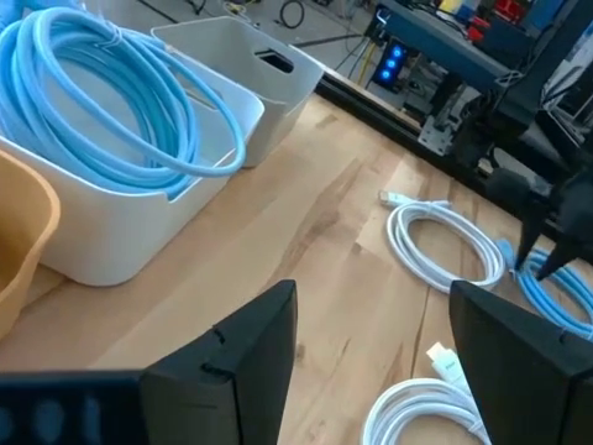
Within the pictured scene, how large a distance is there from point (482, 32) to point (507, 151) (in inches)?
12.41

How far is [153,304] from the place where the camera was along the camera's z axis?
0.827 feet

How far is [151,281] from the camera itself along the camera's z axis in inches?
10.43

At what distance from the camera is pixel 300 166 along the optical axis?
1.506 feet

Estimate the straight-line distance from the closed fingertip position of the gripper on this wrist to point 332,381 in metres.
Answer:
0.172

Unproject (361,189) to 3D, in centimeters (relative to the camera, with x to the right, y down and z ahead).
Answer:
(7.8, -3.9, 47.4)

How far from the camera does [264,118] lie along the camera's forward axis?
36.6cm

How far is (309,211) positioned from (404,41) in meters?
0.751

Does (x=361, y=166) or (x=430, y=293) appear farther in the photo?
(x=361, y=166)

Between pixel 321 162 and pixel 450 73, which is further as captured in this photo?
pixel 450 73

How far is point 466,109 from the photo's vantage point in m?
0.610

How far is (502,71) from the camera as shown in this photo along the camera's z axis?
2.895ft

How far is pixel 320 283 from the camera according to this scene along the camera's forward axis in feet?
1.065

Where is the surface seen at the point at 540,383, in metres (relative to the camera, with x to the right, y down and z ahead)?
(0.041, 0.027, 0.062)

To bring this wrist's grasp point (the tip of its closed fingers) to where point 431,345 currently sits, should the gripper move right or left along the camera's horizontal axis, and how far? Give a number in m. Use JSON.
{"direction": "right", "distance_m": 0.090}

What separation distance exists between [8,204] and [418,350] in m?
0.279

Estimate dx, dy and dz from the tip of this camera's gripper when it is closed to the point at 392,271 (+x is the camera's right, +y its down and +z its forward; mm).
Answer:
(70, 26, 268)

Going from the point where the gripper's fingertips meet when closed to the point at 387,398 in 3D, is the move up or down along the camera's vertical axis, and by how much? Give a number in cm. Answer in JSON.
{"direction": "down", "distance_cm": 9.1}

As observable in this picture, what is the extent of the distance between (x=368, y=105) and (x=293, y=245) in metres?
0.410

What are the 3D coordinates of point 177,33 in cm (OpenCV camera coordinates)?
(-11.0, -17.6, 38.8)

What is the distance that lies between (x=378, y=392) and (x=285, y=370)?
200mm

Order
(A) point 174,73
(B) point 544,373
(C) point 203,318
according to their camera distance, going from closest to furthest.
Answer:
(B) point 544,373 → (C) point 203,318 → (A) point 174,73

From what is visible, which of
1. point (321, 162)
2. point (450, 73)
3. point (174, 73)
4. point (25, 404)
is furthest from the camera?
point (450, 73)

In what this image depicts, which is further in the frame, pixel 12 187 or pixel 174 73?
pixel 174 73

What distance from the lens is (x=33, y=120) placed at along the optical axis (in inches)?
8.31

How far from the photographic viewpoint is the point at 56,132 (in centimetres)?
21.3

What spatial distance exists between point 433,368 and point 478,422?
1.91 inches
